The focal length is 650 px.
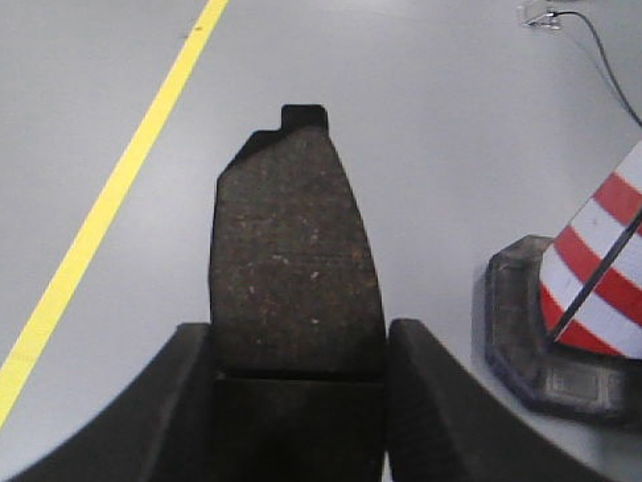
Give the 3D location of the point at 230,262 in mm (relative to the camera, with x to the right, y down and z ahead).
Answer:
(-18, 4, 130)

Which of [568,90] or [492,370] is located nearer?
[492,370]

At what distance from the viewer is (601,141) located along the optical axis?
65.21 inches

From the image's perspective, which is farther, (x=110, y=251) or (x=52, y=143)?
(x=52, y=143)

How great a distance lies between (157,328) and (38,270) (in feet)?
0.95

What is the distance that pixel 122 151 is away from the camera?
1.49 meters

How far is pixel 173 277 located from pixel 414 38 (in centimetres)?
105.2

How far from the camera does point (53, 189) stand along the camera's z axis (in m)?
1.40

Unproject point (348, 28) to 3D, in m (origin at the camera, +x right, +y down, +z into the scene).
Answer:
(0.079, -0.625, 1.903)

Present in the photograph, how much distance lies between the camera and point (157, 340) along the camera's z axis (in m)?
1.22

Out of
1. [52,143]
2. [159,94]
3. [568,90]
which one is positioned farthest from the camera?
[568,90]

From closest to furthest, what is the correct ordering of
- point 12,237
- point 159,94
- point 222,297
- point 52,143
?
point 222,297 → point 12,237 → point 52,143 → point 159,94

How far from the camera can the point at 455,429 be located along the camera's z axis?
8.3cm

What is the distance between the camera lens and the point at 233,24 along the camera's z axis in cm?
187.5

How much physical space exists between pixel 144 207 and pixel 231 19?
0.78 metres

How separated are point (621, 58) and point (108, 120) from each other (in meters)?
1.42

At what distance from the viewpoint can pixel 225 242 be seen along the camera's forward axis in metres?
0.13

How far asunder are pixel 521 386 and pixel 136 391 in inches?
46.00

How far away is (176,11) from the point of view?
1.90 m

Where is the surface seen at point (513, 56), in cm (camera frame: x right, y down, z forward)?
(54.4, -52.6, 186.5)

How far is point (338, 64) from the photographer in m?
1.79

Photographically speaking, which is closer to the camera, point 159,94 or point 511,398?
point 511,398
